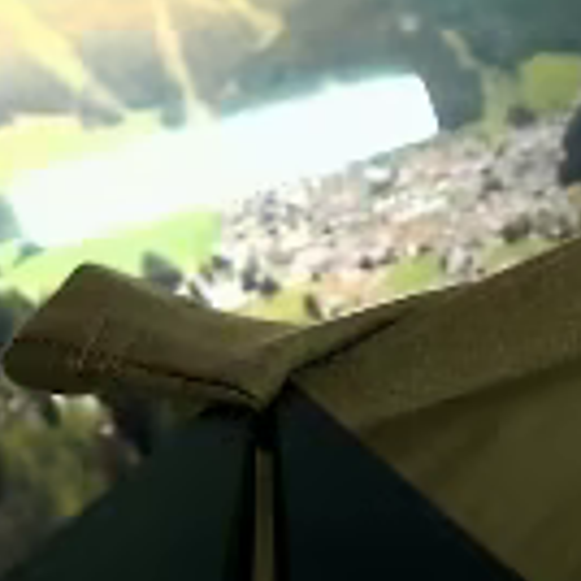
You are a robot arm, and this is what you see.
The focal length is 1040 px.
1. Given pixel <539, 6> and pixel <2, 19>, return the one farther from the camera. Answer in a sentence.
Seen from the camera, of pixel <539, 6> and pixel <2, 19> the further one is pixel <539, 6>.
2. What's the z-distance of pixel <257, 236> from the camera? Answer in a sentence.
Pixel <257, 236> lies at roughly 45 cm from the camera.
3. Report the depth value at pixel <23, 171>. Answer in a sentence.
From the lens, pixel <23, 171> is about 42 cm away.
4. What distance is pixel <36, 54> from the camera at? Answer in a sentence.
Along the camera's viewing axis, pixel <36, 54> is 42 cm out.
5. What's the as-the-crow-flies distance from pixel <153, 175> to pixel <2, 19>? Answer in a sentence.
The segment joining pixel <153, 175> and pixel <2, 19> has a length of 9 cm.
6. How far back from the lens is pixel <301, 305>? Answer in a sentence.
The camera is separated from pixel <301, 305> by 45 cm.
